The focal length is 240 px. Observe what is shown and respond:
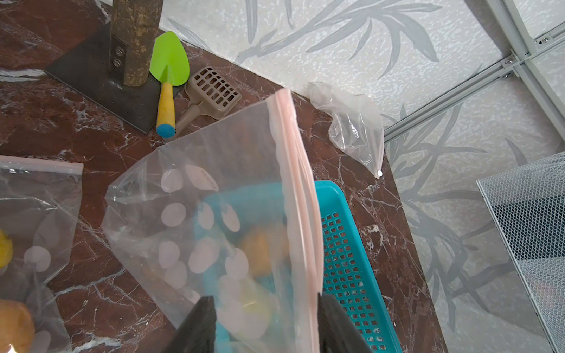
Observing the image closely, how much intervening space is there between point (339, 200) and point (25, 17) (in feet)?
1.708

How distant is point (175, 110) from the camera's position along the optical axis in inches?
15.27

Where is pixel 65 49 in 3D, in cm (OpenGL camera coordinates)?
(-31.3, 17.2, -31.6)

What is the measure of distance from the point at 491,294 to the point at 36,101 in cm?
97.3

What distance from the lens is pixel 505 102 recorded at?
670mm

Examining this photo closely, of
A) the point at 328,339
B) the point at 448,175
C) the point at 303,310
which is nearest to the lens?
the point at 328,339

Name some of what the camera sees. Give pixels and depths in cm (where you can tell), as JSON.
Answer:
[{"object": "pink blossom tree trunk", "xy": [135, 23], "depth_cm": 26.8}, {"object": "green trowel", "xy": [168, 59], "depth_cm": 40.5}, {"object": "brown scoop", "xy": [212, 91], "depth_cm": 43.0}, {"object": "bag", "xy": [223, 190]}]

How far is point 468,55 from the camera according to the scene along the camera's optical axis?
2.123 ft

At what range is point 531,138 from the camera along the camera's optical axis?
0.623m

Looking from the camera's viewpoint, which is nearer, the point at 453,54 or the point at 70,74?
the point at 70,74

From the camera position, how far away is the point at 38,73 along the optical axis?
0.285m

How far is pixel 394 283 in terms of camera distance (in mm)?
589

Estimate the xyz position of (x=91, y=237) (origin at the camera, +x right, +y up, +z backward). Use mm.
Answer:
(-224, -67, -262)

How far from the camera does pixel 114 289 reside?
0.259 m

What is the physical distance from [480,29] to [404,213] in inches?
18.42

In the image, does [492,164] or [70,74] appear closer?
[70,74]

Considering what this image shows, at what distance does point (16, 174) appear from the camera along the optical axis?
0.235m

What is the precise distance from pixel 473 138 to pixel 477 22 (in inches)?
11.36
